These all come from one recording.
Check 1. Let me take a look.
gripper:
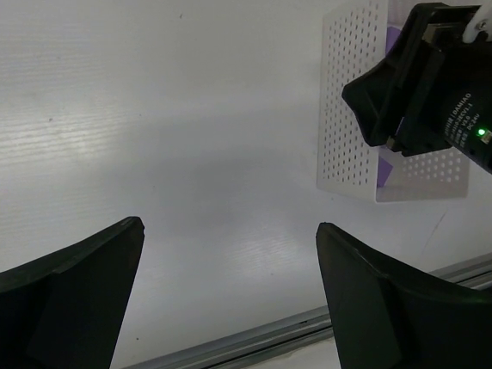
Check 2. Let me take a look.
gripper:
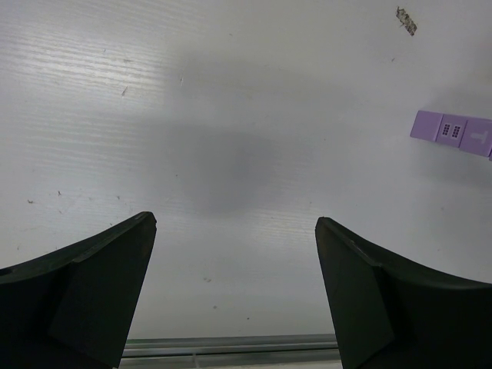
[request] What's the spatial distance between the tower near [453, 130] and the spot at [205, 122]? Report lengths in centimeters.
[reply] 24.3
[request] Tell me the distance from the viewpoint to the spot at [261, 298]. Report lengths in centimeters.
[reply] 36.3
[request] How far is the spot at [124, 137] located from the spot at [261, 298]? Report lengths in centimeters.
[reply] 23.8
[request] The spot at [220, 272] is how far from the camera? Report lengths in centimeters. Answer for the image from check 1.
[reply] 37.4
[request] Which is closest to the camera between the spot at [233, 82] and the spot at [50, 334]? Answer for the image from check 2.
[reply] spot at [50, 334]
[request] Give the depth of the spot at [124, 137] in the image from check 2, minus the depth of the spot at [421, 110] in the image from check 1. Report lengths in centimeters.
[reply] 4.9
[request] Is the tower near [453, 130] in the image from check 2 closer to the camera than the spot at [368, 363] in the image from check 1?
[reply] No
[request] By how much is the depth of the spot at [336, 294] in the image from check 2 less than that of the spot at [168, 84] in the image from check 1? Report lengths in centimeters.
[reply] 21.5
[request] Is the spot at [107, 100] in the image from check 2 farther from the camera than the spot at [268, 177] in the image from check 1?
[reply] No
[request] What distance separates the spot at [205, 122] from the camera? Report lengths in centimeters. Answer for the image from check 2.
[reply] 28.2
